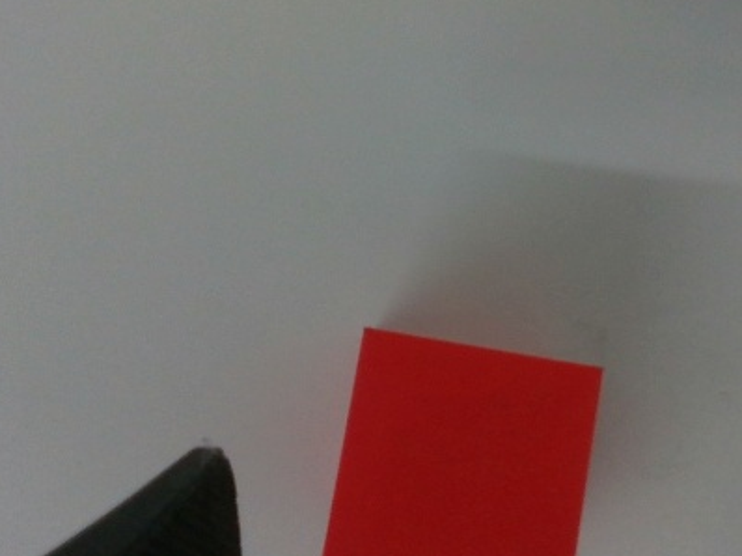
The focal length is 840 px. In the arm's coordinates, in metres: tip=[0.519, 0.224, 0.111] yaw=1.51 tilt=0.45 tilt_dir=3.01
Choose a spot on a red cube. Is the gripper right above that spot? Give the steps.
Red cube: pixel (461, 469)
Going straight down, the gripper lands at: (470, 473)
Error right in the image ≈ -0.002 m
Error up in the image ≈ 0.001 m
Image right, in the arm's axes = (cos(yaw), sin(yaw)) = (cos(1.51), sin(1.51)) = (0.061, 0.998)
Image up, in the arm's axes = (-sin(yaw), cos(yaw)) = (-0.998, 0.061)
Move = error right × image right + error up × image up = -0.002 × (0.061, 0.998) + 0.001 × (-0.998, 0.061) = (-0.001, -0.002) m
Target = tip + move = (0.519, 0.224) + (-0.001, -0.002) = (0.518, 0.222) m
Length of the move = √((-0.001)² + (-0.002)²) = 0.002 m
Lined up (within 0.02 m)? 0.002 < 0.02, so yes
